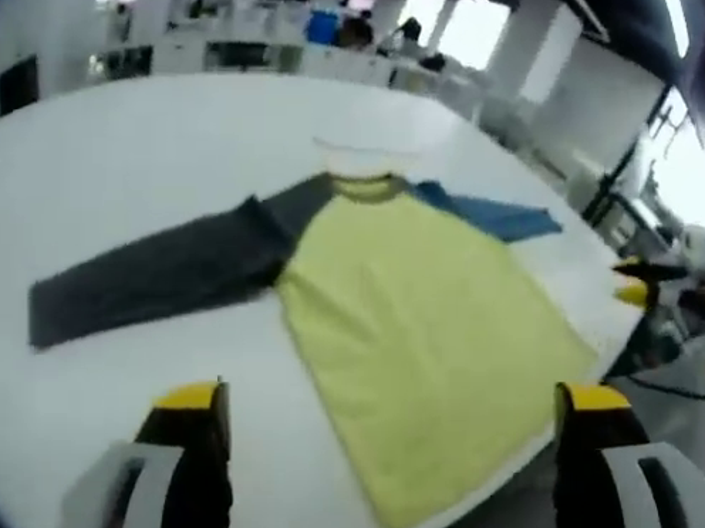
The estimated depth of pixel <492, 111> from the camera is 295.8 centimeters.
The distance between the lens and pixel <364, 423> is 22.1 centimeters.
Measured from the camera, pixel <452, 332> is 30.8 centimeters away.
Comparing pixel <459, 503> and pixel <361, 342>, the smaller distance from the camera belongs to pixel <459, 503>.
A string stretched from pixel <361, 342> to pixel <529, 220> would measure 49.5 centimeters.
